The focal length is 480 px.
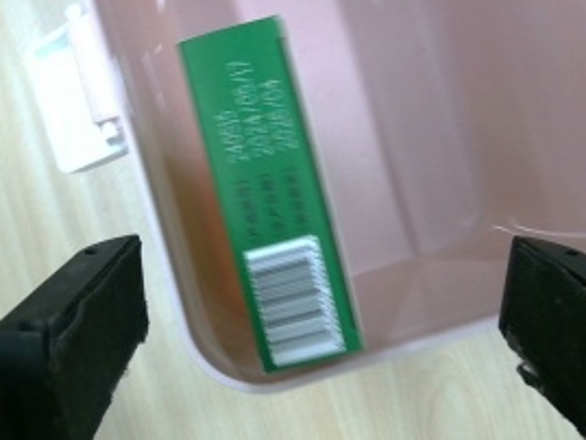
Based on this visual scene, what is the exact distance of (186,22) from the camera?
266mm

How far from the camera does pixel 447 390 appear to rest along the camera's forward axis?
27.3 cm

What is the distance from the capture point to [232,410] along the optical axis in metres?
0.270

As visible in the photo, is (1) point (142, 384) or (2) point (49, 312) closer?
(2) point (49, 312)

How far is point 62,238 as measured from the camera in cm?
26.6

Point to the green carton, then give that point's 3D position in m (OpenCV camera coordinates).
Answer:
(273, 179), at (-0.005, -0.011, 0.125)

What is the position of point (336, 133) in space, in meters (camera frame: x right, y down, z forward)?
(0.024, -0.048, 0.269)

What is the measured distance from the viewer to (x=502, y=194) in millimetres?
267

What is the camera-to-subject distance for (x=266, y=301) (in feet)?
0.412

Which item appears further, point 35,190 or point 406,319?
point 35,190

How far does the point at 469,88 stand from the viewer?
26.6cm

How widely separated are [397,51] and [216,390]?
219mm

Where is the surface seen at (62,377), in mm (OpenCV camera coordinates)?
(-32, 22, 64)

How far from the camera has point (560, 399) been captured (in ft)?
0.255

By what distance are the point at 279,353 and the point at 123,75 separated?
9.9cm

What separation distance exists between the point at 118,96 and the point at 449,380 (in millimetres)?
234

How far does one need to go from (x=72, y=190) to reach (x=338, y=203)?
0.151 m

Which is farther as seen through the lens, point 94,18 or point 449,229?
point 449,229
